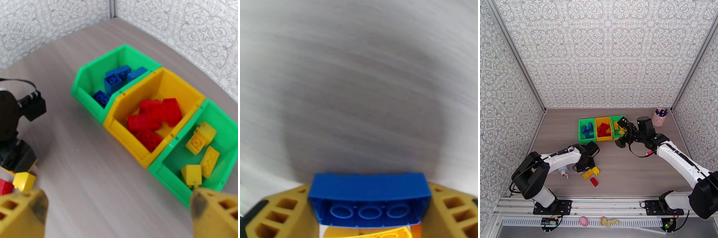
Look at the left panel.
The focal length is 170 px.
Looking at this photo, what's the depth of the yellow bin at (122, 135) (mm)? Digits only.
302

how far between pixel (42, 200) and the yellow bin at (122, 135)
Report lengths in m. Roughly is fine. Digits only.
0.23

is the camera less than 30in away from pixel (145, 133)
yep

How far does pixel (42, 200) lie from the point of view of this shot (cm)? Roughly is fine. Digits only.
8

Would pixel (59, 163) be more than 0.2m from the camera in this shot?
yep

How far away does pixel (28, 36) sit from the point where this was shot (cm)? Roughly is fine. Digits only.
54

